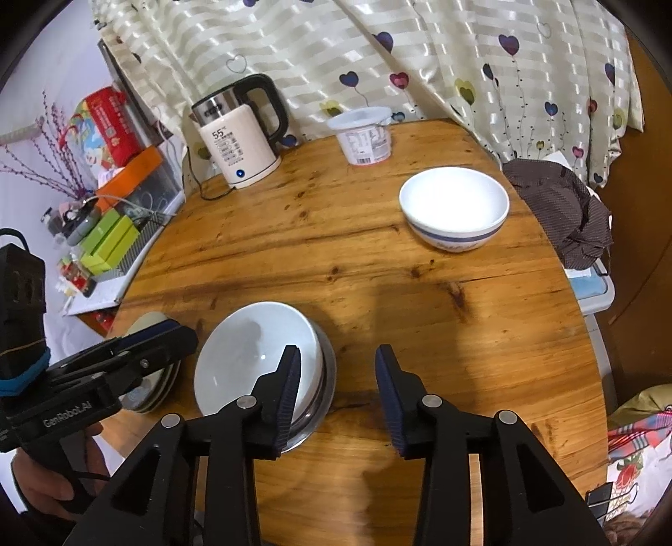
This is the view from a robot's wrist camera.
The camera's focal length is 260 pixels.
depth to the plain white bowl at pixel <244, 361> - 20 cm
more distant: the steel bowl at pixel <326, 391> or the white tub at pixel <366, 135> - the white tub
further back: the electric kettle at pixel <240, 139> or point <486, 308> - the electric kettle at pixel <240, 139>
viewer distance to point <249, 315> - 21 cm
